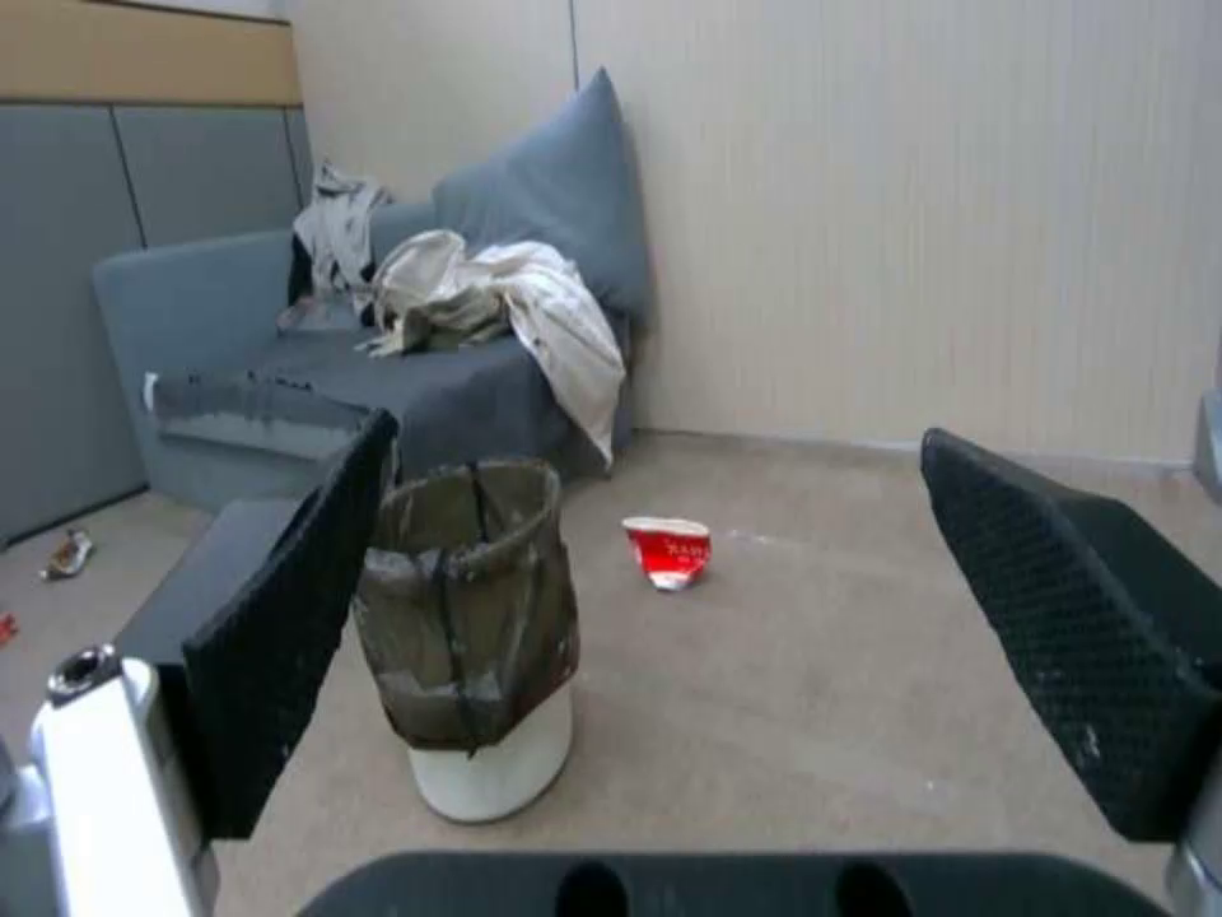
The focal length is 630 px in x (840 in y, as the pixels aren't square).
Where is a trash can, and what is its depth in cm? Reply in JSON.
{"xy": [465, 603], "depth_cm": 60.5}
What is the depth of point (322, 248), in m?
2.012
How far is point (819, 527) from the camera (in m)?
1.128
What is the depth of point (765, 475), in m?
1.357
